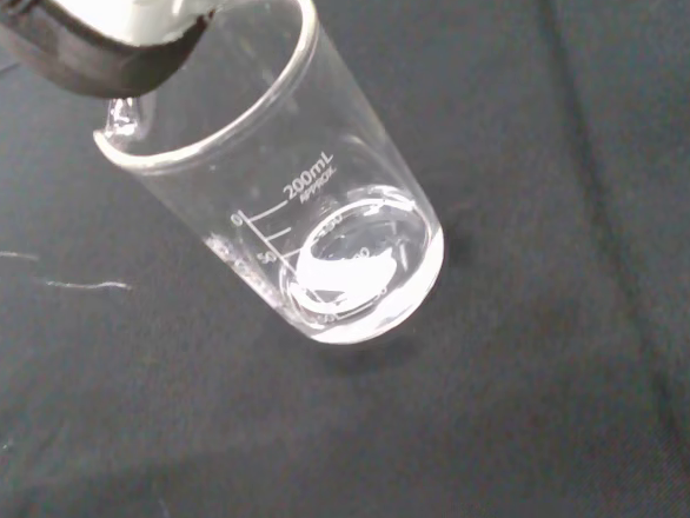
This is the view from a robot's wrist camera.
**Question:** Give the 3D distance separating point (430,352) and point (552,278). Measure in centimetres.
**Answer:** 4.4 centimetres

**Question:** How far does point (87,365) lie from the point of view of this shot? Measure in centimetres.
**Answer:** 30.3 centimetres

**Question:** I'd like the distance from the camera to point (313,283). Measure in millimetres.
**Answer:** 216 millimetres

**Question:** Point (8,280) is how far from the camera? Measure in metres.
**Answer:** 0.375 metres

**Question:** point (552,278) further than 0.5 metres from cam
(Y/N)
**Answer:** N

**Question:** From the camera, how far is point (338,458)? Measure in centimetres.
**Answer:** 22.0 centimetres

